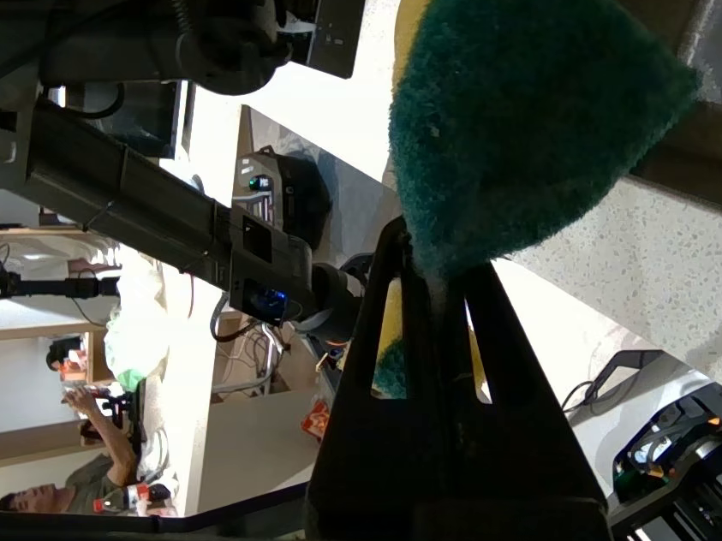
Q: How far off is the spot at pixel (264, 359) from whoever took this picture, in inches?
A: About 124 inches
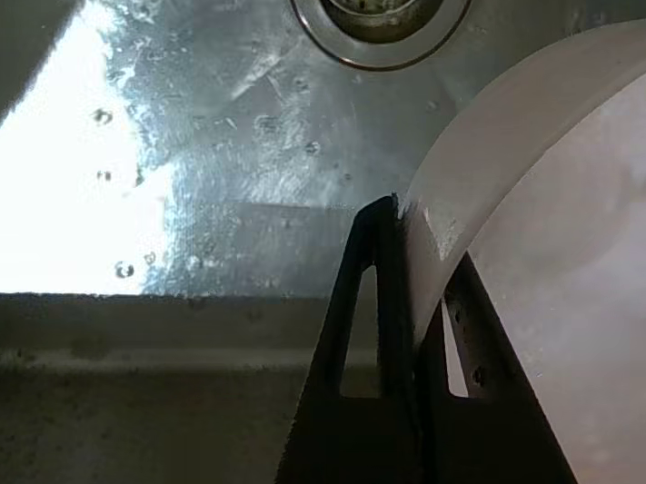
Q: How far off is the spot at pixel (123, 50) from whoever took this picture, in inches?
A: About 12 inches
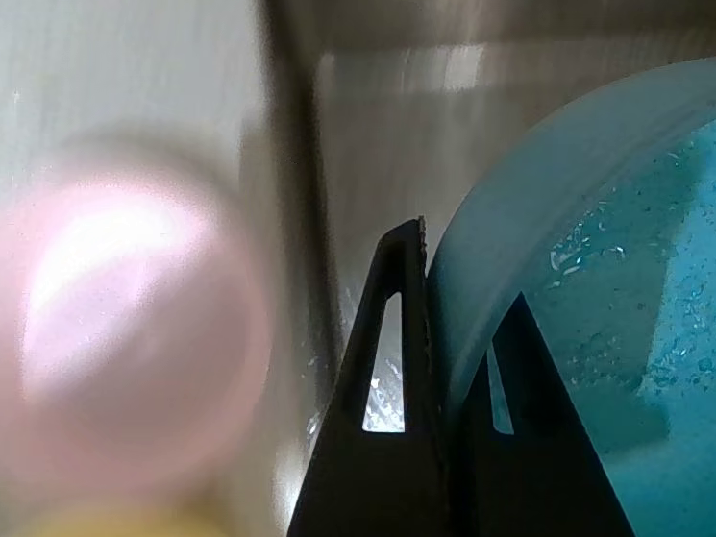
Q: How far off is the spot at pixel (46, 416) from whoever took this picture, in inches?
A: About 11 inches
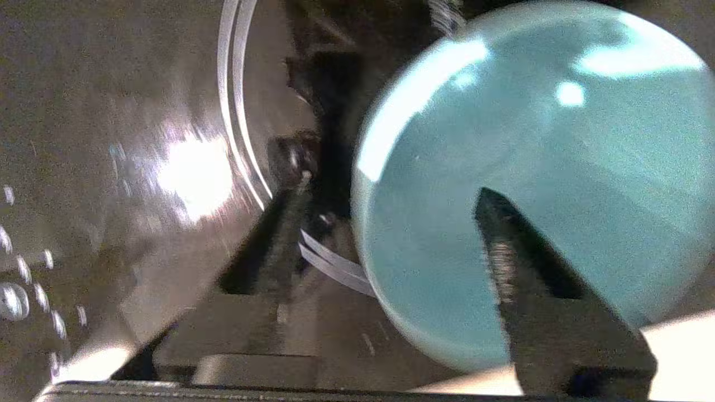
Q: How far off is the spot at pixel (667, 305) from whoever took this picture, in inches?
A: About 8 inches
